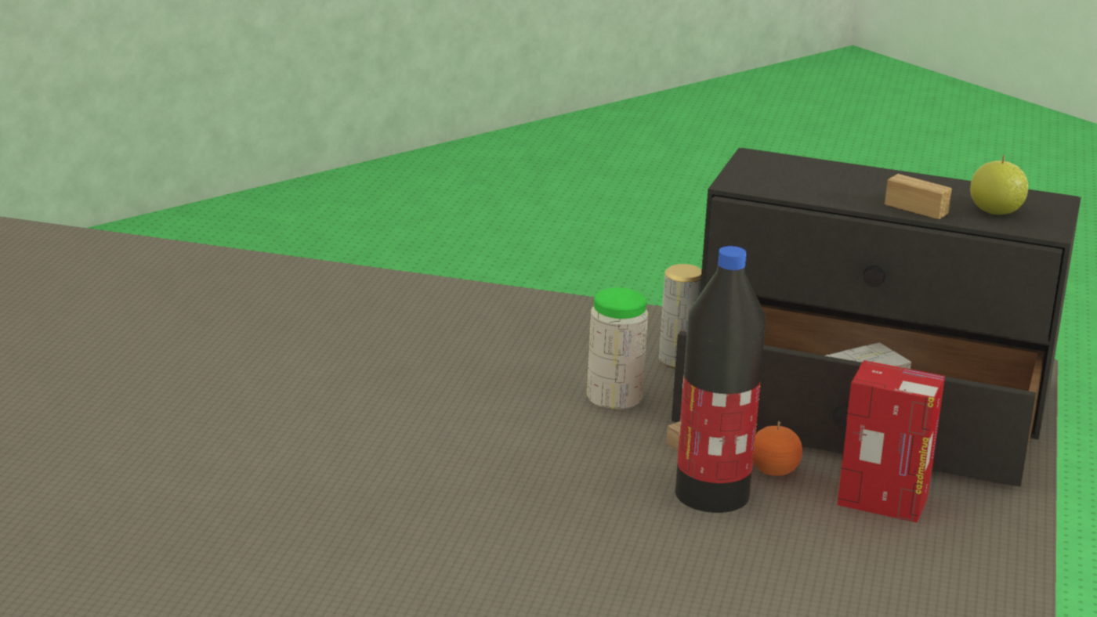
[request] What's the depth of the bottle at pixel (721, 390) in this frame?
[A] 3.6 meters [B] 6.0 meters [C] 2.1 meters
[reply] C
[request] Looking at this photo, would you say the spot at (80, 155) is nearer to the camera than the block at pixel (917, 196)?
[A] No [B] Yes
[reply] A
[request] What distance separates the jar at pixel (617, 348) from the camera?
[A] 2.4 meters [B] 3.9 meters [C] 1.4 meters
[reply] A
[request] Judge whether the box at pixel (890, 440) lies more than 3 meters away from the camera.
[A] No [B] Yes
[reply] A
[request] what is distance of the spot at (562, 311) to the camera
[A] 2.7 meters [B] 4.8 meters
[reply] A
[request] I'd like the distance from the camera to the spot at (17, 373).
[A] 6.3 meters [B] 2.5 meters [C] 10.0 meters [D] 3.9 meters
[reply] B
[request] What's the 3D distance the box at pixel (890, 440) to the block at pixel (917, 196)?
[A] 0.3 meters [B] 0.1 meters [C] 0.6 meters [D] 0.2 meters
[reply] A
